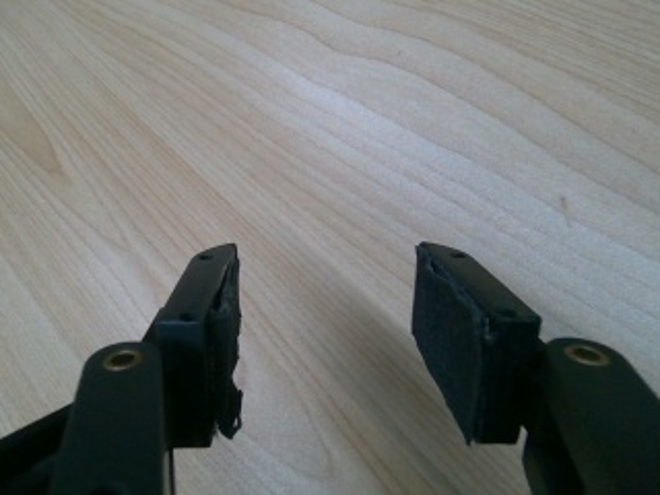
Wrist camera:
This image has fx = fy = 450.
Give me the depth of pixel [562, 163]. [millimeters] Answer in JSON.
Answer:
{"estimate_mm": 144}
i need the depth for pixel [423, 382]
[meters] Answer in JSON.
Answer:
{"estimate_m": 0.131}
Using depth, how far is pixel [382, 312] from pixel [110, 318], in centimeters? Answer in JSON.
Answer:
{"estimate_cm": 9.4}
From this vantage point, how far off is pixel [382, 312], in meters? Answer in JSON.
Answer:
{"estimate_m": 0.138}
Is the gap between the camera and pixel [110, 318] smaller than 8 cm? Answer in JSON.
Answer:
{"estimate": false}
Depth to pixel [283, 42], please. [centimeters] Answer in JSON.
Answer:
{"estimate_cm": 17.8}
